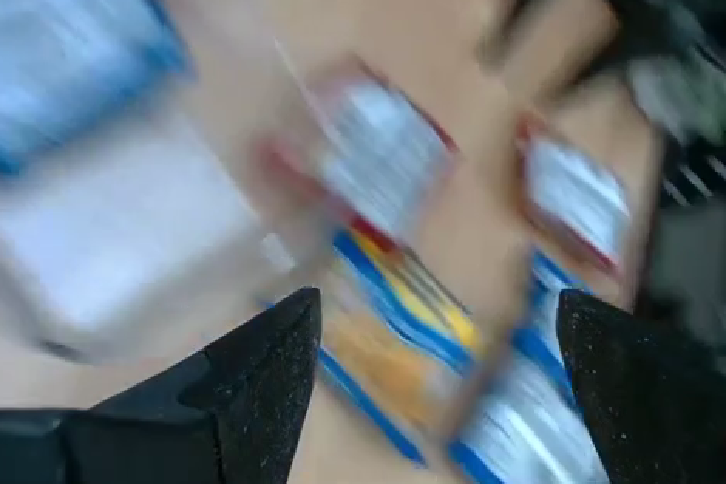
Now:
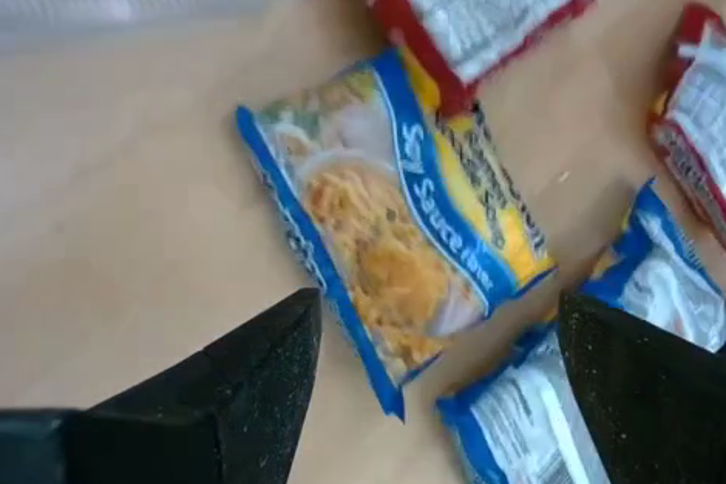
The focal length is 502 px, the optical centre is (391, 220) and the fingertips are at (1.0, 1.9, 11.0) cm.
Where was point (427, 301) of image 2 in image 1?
[414, 381]
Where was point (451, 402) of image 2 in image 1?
[453, 445]
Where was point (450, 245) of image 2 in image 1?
[418, 340]
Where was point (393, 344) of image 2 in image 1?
[402, 416]
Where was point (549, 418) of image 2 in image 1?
[524, 436]
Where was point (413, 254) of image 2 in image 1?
[396, 353]
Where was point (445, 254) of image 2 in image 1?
[417, 347]
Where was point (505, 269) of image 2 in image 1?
[459, 345]
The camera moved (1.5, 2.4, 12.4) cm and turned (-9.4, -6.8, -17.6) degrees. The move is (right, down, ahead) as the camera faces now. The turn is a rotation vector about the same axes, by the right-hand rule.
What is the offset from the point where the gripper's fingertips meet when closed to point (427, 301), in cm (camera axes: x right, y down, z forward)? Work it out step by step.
Same point in image 1: (414, 381)
Lens distortion: small, but there's too little parallax to triangulate reliably
Depth by eye ≈ 21.7 cm
Right of the camera = (x - centre x) * depth / focal length = (427 - 391) * 21.7 / 502 = 1.6 cm
Down from the camera = (y - centre y) * depth / focal length = (301 - 220) * 21.7 / 502 = 3.5 cm
From the fingertips = (right, down, depth) - fingertips = (1.6, 3.5, 21.7) - (1.0, 1.9, 11.0) = (0.6, 1.6, 10.7) cm
Is that point where the fingertips would close? no
